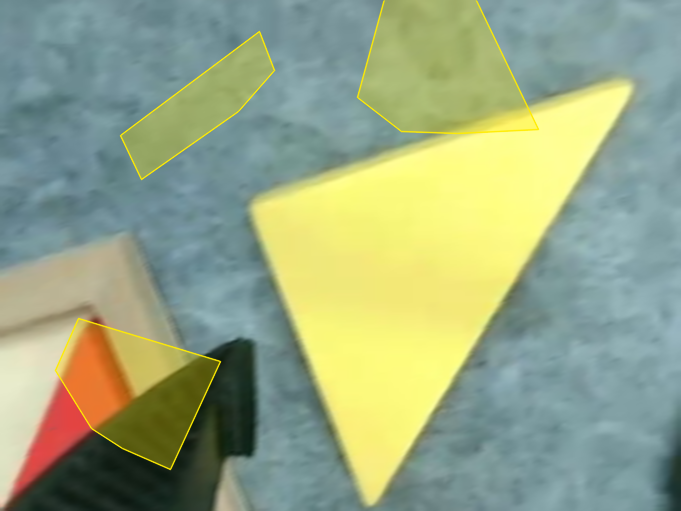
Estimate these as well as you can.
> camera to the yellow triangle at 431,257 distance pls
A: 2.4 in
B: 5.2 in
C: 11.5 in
B
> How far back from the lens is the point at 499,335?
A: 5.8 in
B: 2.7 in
A
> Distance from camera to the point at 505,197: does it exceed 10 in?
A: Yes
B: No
B
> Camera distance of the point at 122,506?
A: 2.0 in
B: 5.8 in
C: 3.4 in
C
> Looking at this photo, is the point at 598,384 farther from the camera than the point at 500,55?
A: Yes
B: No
A
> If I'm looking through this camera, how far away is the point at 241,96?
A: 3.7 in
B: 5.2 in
B
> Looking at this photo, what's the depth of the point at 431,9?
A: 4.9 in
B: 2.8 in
A
